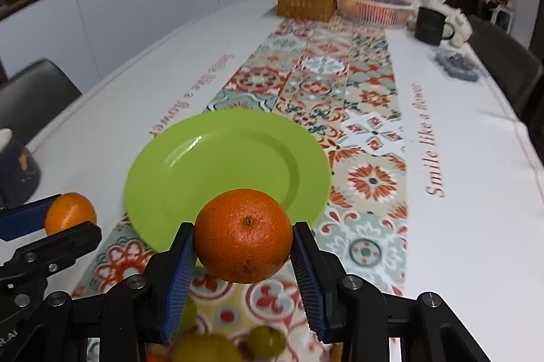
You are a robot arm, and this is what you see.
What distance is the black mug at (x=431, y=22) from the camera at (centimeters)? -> Approximately 55.5 cm
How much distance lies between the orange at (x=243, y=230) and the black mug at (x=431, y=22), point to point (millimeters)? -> Approximately 776 mm
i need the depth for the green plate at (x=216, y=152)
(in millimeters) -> Approximately 334 mm
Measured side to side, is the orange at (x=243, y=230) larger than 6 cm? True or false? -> False
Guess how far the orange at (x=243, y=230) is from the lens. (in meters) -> Approximately 0.101 m
